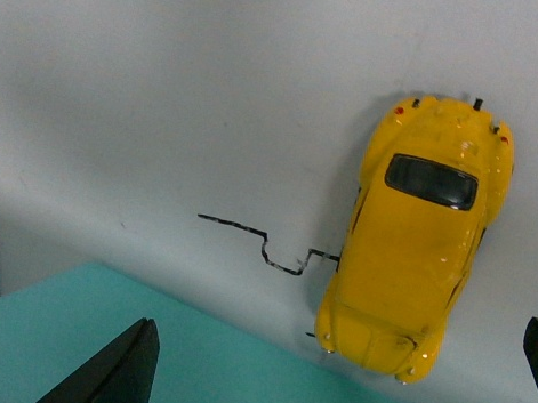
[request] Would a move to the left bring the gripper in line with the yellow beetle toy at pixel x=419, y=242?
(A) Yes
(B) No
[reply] (B)
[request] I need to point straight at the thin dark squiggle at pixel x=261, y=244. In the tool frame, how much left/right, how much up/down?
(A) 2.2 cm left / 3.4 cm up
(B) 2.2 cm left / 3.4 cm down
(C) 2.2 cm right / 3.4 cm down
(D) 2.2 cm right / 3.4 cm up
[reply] (B)
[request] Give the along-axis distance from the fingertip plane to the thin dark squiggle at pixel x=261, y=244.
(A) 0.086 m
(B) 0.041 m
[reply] (A)
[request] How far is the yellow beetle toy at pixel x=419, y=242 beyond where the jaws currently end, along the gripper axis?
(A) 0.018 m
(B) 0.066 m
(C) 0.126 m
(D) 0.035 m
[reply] (D)
